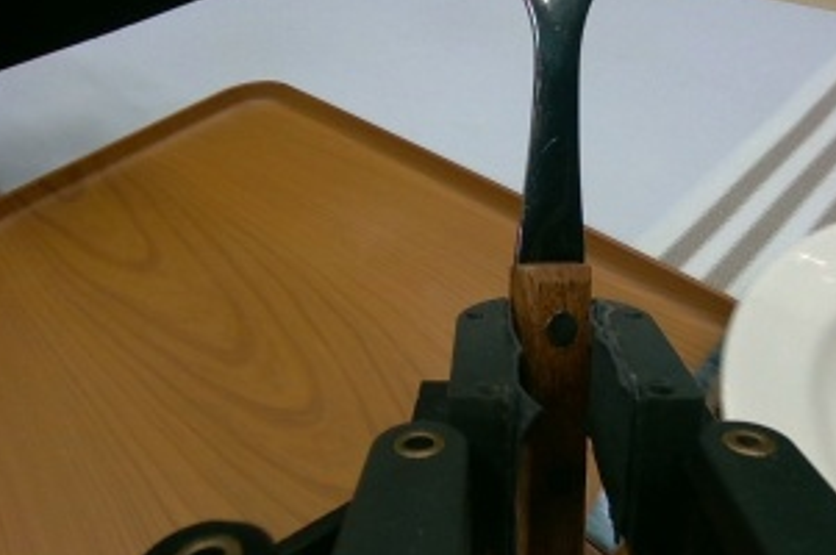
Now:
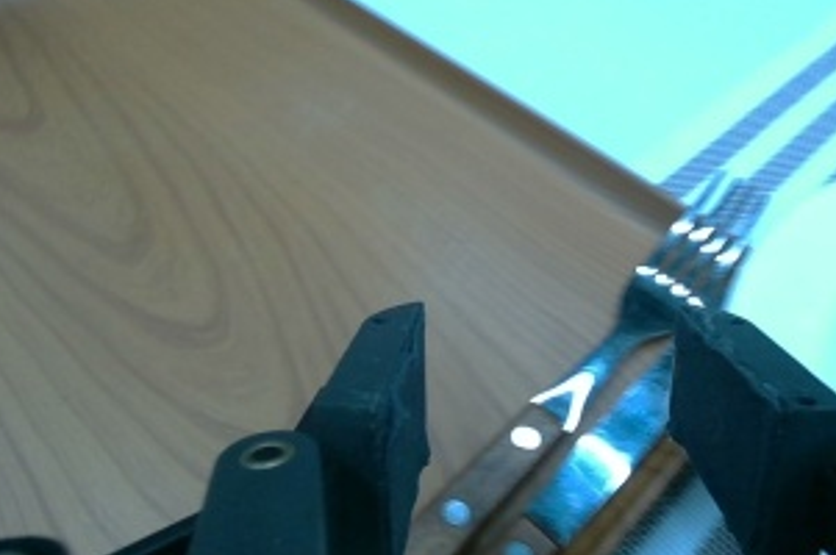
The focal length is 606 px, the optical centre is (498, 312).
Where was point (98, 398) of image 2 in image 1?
[229, 473]
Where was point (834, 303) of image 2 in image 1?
[814, 337]
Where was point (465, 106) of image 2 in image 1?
[493, 209]
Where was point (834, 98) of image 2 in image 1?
[807, 163]
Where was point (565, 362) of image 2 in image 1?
hidden
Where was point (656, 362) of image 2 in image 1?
hidden
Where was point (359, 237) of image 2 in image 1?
[419, 325]
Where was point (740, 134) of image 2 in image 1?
[728, 204]
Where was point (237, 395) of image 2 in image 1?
[337, 461]
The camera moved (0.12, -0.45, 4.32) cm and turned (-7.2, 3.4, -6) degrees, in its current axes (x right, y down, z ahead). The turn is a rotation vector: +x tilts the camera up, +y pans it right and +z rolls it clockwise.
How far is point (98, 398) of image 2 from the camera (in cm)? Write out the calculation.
In image 1: (229, 473)
Lens distortion: small
Corrected for the turn = (229, 473) rotated by (7.2, -3.4, 6) degrees = (180, 367)
Disparity in x = 180 - 98 = 82 px
Pixels from centre = 180 - 498 = -318 px
Depth = (focal length * move right - pixels from centre * move ahead) / disparity = (606 * 0.12 - (-318) * 4.32) / 82 = (72.72 - (-1373.76)) / 82 = 1446.48 / 82 = 17.6 cm
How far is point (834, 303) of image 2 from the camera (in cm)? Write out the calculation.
In image 1: (814, 337)
Lens distortion: small
Corrected for the turn = (814, 337) rotated by (7.2, -3.4, 6) degrees = (769, 291)
Disparity in x = 769 - 834 = -65 px
Pixels from centre = 769 - 498 = 271 px
Depth = (focal length * move right - pixels from centre * move ahead) / disparity = (606 * 0.12 - 271 * 4.32) / (-65) = (72.72 - 1170.72) / (-65) = -1098 / (-65) = 16.9 cm
